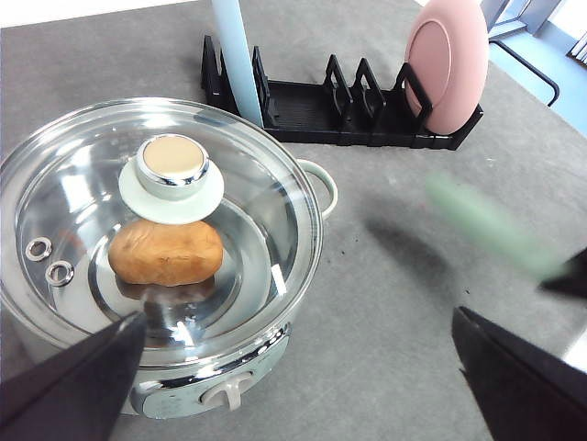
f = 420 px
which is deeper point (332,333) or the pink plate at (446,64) the pink plate at (446,64)
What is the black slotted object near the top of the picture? It is a rack for holding dishes.
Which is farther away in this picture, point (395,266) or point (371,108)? point (371,108)
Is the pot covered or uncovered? Covered
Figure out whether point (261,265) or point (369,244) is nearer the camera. point (261,265)
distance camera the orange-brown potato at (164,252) ~13.6 inches
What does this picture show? A pot with a clear lid and an orange-brown potato-like item inside sits on a grey surface, near a black rack holding a pink plate and a light blue one, with a blurry green object at the right.
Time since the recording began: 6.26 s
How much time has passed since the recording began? 6.26 s
